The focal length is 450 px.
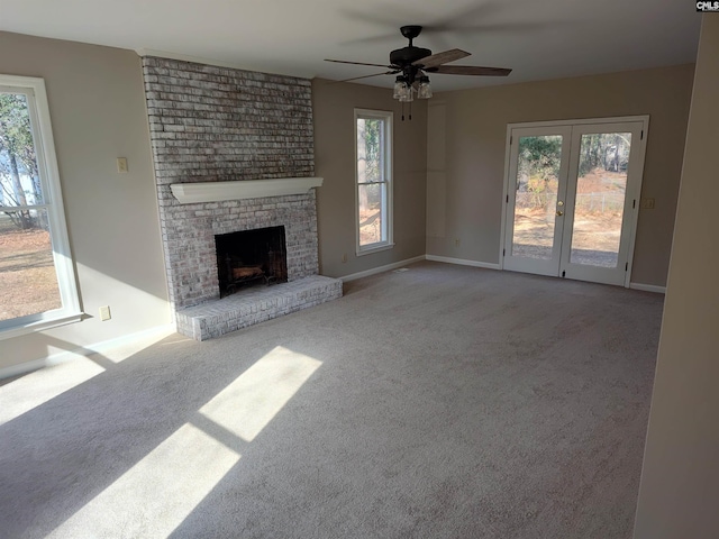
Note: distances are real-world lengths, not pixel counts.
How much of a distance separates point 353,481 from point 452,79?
478 centimetres

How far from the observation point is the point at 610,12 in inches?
120

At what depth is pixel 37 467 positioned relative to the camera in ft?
7.89

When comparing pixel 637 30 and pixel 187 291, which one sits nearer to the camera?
pixel 637 30

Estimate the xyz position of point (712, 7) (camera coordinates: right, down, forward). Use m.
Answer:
(0.88, -0.65, 1.13)

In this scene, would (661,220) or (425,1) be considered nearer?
(425,1)

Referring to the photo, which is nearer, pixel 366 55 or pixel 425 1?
pixel 425 1

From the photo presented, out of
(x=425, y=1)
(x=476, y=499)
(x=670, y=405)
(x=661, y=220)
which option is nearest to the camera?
(x=670, y=405)

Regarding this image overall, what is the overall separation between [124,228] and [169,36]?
1605mm

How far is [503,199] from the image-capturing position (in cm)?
630

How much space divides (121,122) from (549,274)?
528cm

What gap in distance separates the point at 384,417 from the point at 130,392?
1.80 m

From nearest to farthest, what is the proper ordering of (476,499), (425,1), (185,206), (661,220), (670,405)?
(670,405)
(476,499)
(425,1)
(185,206)
(661,220)

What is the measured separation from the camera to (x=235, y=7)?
2818 millimetres

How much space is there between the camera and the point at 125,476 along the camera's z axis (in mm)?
2316

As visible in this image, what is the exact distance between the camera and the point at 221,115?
438 centimetres

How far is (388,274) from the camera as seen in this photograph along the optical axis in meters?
6.36

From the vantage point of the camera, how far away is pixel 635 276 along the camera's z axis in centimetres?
547

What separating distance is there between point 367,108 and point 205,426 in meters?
4.47

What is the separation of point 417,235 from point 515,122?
6.90 ft

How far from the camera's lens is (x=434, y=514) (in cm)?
203

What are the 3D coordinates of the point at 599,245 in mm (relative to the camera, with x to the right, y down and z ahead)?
(2991, -301, 5664)

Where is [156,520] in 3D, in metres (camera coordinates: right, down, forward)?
(-0.90, 1.12, 2.03)
